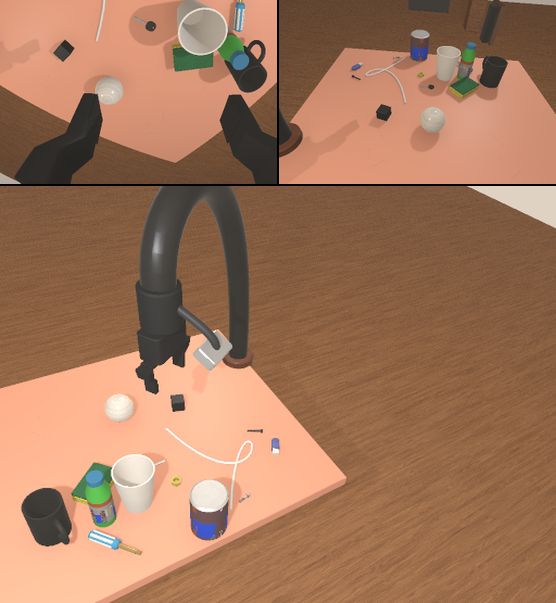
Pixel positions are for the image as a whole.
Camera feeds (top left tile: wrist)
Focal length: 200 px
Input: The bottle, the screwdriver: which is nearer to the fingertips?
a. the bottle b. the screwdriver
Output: a
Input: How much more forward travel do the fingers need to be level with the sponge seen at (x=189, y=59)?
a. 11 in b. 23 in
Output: a
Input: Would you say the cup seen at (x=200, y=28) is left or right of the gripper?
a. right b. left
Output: a
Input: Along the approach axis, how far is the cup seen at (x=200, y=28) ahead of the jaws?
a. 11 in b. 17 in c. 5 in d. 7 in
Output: a
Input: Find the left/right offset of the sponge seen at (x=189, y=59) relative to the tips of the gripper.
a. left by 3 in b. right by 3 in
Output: b
